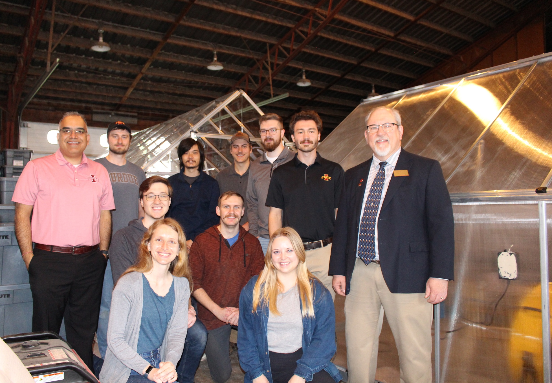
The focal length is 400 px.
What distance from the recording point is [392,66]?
14797 millimetres

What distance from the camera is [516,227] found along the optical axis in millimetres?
2688

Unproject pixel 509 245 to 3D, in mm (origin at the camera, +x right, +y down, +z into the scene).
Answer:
(1573, 361, 2705)

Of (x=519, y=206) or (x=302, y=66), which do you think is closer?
(x=519, y=206)

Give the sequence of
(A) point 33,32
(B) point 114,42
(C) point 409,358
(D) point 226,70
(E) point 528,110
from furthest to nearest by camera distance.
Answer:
(D) point 226,70, (B) point 114,42, (A) point 33,32, (E) point 528,110, (C) point 409,358

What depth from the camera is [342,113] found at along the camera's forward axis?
1716 centimetres

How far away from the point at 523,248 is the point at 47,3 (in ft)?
33.2

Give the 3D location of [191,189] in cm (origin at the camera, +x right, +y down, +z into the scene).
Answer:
(-84, -2, 398)

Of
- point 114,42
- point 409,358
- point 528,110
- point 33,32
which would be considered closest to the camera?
point 409,358

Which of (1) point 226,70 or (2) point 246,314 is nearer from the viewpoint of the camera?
(2) point 246,314

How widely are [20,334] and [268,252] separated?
4.71 feet

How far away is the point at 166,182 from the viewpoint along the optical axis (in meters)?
3.19

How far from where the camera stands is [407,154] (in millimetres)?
2650

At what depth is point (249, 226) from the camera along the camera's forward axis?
3.96m

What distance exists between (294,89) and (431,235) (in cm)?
1359

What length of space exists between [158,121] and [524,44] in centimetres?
1324

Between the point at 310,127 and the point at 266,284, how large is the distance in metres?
1.32

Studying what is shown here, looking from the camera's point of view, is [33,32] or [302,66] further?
[302,66]

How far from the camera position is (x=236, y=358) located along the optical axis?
4.00m

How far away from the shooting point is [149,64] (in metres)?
12.1

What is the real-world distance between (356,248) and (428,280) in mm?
496

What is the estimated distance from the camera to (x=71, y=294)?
300cm

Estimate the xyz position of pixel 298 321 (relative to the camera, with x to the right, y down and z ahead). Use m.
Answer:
(0.14, 0.81, 2.51)
